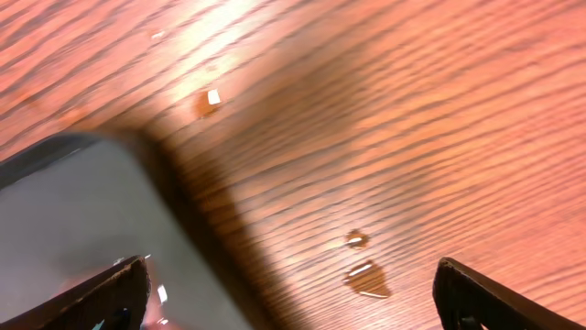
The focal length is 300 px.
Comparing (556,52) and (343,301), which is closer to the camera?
(556,52)

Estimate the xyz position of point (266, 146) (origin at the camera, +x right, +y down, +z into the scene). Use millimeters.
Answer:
(-13, -10, 162)

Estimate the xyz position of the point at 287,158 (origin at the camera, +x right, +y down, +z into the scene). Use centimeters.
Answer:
(-0.2, -0.3, 16.5)

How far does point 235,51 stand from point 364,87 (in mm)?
68

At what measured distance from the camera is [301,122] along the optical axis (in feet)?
0.521

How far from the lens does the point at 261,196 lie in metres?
0.171

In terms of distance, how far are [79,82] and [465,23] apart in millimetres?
195

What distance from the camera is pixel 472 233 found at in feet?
0.616

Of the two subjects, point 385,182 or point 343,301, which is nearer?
point 385,182

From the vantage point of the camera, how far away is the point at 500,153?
171 mm

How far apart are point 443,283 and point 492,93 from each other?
0.120 metres

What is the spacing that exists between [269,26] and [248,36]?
0.011 m

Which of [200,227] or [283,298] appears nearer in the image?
[200,227]

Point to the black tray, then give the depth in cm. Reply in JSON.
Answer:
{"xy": [74, 211], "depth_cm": 16.5}

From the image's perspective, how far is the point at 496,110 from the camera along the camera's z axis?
16.3 cm

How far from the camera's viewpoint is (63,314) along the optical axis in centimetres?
6.1

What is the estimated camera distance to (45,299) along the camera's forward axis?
0.600ft

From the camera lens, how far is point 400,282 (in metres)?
0.198
